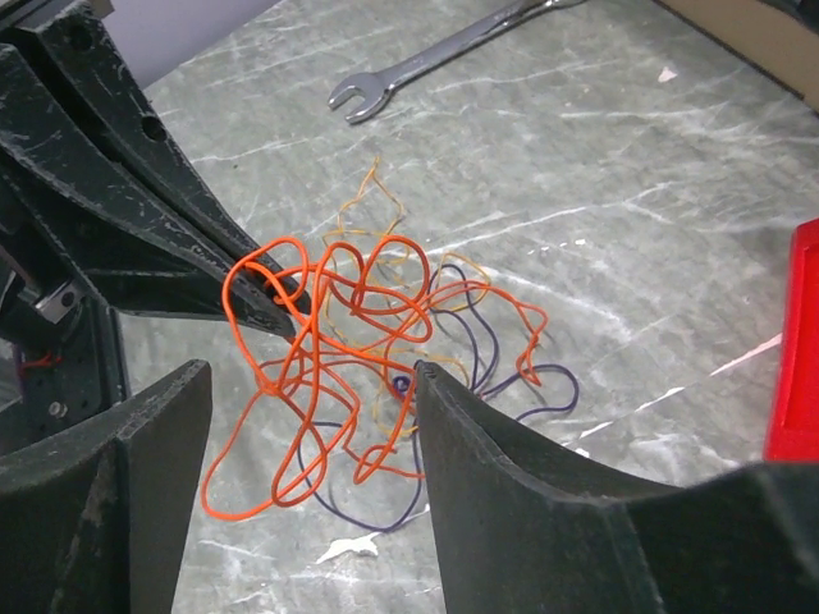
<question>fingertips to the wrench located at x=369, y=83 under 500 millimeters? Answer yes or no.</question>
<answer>yes</answer>
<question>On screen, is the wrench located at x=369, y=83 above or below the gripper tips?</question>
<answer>above</answer>
